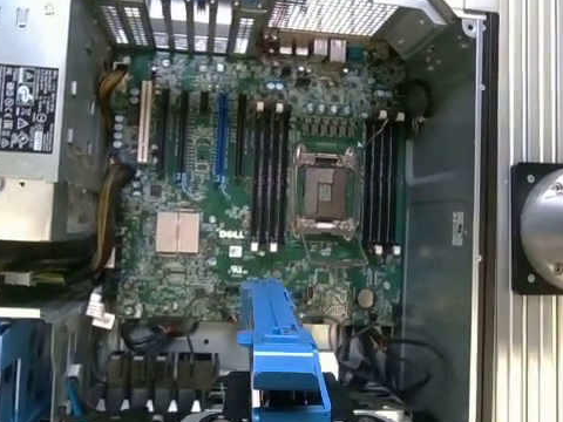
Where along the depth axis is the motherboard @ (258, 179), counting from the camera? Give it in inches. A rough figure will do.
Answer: 20 in
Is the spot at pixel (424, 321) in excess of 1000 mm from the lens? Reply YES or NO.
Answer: NO
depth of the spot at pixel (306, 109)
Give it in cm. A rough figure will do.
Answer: 51 cm
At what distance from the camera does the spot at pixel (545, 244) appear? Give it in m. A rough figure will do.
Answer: 0.55 m
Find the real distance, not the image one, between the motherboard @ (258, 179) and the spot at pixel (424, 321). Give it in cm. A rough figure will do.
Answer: 22 cm
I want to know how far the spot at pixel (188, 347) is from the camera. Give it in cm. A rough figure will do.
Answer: 49 cm
